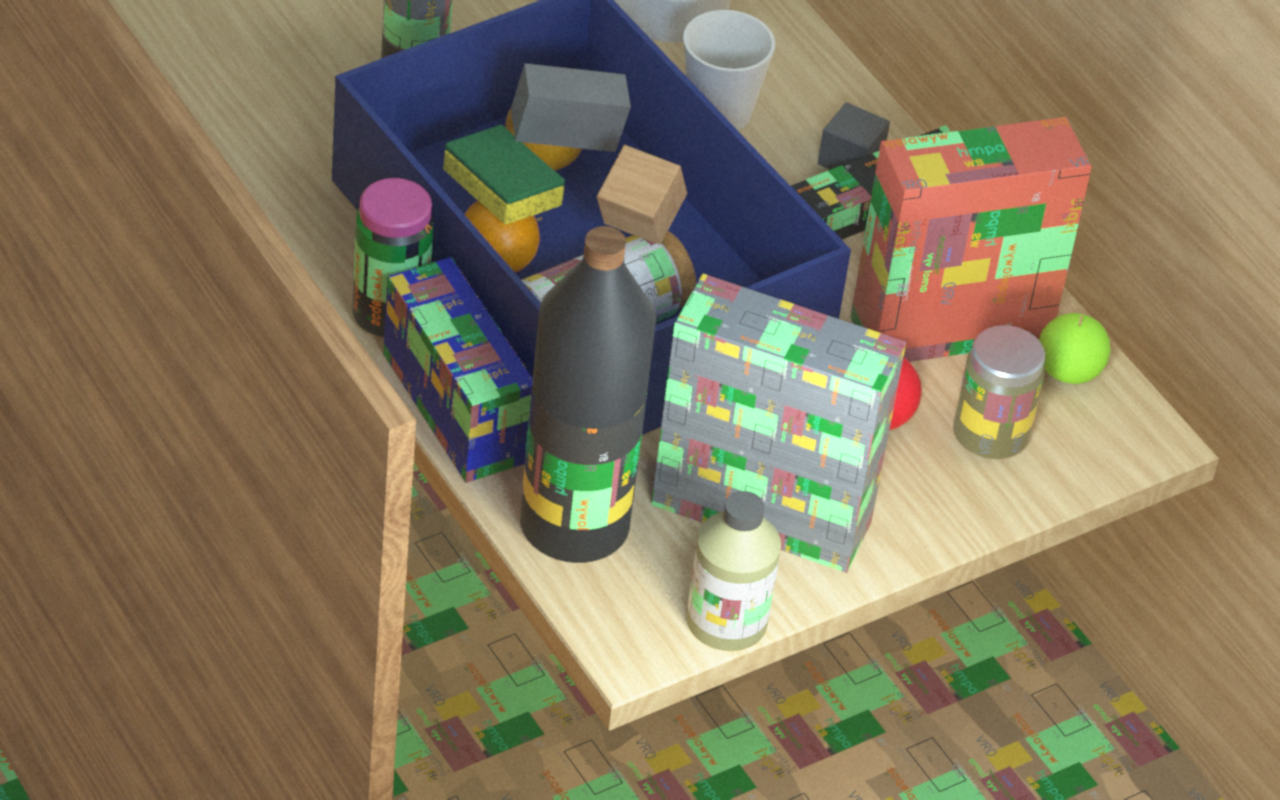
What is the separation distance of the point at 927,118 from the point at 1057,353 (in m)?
0.758

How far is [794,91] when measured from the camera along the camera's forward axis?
3.467 meters

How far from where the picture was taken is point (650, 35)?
3497 mm

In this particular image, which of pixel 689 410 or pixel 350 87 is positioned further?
pixel 350 87

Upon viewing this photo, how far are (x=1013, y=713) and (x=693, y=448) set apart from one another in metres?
0.966

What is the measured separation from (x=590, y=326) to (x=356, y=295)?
0.367m

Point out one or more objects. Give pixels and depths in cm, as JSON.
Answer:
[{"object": "jar", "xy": [999, 392], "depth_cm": 311.5}, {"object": "cube", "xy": [851, 136], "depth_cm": 336.6}]

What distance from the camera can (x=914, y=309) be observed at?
3.197 metres

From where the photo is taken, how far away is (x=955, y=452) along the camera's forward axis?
317.8 cm

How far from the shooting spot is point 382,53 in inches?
134.91

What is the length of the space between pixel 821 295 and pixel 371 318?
369 millimetres

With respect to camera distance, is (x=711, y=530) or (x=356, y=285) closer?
(x=711, y=530)

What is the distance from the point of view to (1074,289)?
3.785 m

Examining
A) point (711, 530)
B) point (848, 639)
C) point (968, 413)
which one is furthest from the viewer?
point (848, 639)

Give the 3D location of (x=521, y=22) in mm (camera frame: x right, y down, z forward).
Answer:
(-102, -323, 3335)

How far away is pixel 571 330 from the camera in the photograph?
2.891 m

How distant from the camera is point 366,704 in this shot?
2786 millimetres

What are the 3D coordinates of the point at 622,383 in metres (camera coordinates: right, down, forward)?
(-0.013, -0.012, 2.921)
